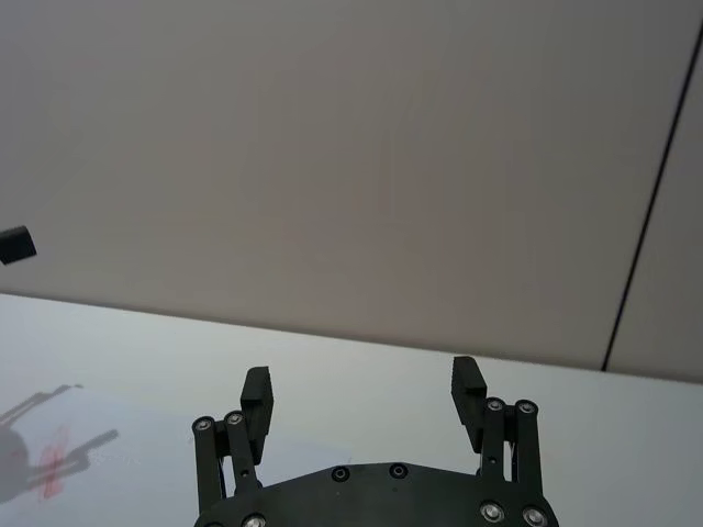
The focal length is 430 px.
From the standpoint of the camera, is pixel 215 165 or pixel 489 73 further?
pixel 215 165

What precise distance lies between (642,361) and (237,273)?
1.416 feet

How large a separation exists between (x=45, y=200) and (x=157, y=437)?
13.08 inches

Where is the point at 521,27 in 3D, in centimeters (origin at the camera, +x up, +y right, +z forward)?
(17.7, 12.8, 32.1)

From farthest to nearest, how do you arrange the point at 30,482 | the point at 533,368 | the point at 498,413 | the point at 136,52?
the point at 533,368 > the point at 136,52 > the point at 30,482 > the point at 498,413

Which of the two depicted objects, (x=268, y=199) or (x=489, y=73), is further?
(x=268, y=199)

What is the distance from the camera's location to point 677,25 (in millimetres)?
299

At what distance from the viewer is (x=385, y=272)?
44.7 centimetres

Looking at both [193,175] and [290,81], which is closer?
[290,81]

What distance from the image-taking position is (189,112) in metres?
0.414

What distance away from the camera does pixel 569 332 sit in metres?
0.429

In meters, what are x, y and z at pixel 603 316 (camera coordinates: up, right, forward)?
(-0.051, 0.243, 0.413)

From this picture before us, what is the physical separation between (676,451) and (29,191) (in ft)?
2.321

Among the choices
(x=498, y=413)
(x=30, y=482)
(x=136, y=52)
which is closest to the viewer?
(x=498, y=413)

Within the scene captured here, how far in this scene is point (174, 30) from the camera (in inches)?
15.00

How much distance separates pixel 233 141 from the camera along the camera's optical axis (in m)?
0.418

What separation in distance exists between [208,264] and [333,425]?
0.235 metres

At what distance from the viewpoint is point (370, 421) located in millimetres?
386

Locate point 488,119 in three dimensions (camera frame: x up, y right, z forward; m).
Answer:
(0.120, 0.114, 0.356)

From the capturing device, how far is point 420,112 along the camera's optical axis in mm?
366

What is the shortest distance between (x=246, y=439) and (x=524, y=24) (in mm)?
340

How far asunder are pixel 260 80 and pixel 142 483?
0.342m

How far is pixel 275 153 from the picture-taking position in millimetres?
414
